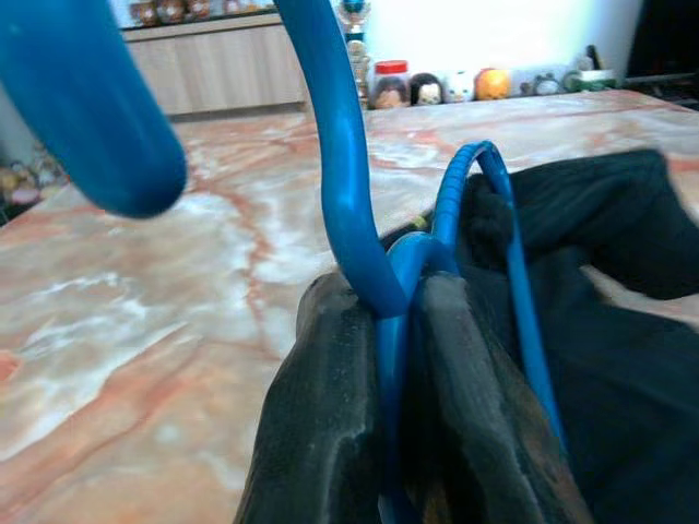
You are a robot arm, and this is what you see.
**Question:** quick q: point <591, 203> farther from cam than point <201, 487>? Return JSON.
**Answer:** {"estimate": true}

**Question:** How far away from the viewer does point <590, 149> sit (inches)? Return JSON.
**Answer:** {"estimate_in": 20.4}

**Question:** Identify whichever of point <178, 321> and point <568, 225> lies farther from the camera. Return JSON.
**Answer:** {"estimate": "point <178, 321>"}

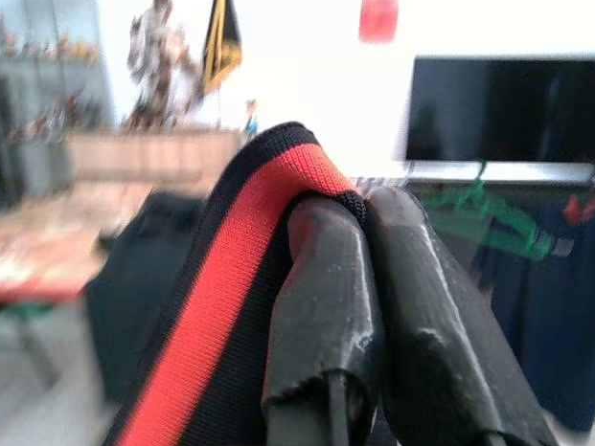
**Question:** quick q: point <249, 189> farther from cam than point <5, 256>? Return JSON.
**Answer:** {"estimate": false}

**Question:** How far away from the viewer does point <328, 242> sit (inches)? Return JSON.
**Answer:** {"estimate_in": 2.8}

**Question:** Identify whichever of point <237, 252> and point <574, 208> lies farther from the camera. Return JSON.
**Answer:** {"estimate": "point <574, 208>"}

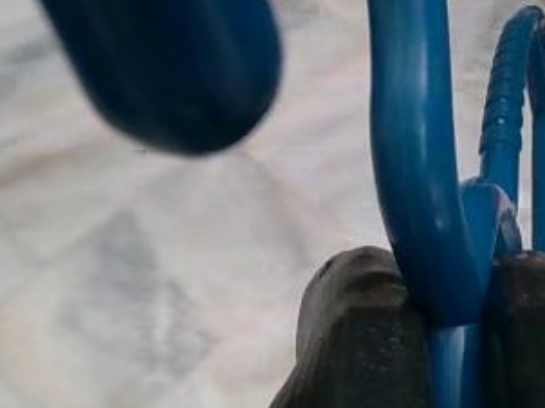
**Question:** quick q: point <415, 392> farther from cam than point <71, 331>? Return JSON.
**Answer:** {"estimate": false}

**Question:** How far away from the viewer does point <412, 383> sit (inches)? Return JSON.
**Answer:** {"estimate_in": 2.5}

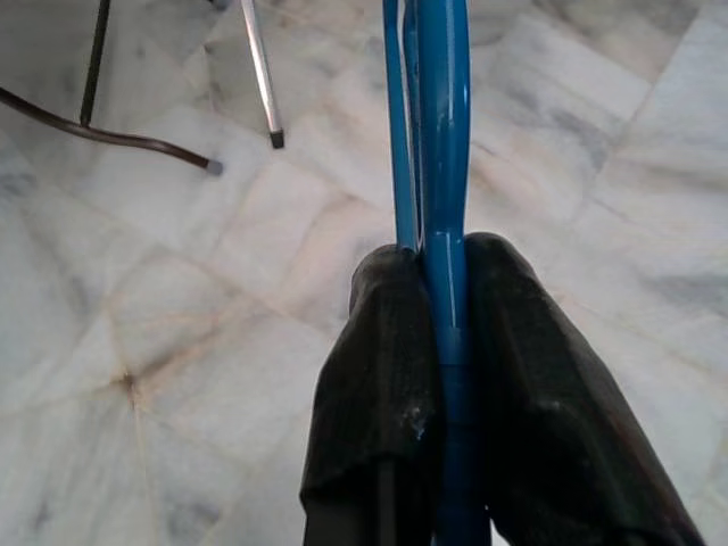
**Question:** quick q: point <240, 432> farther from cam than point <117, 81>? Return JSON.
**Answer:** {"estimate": false}

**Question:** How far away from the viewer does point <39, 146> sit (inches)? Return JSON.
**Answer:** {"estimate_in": 36.3}

